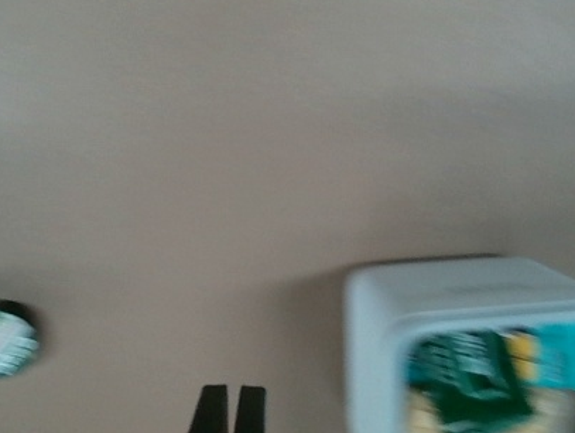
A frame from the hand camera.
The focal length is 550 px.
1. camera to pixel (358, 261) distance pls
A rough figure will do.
Approximately 40 cm.
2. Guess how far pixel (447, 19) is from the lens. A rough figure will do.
Approximately 37 cm.
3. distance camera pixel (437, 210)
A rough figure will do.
Approximately 40 cm.
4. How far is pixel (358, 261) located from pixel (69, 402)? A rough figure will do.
Approximately 24 cm.
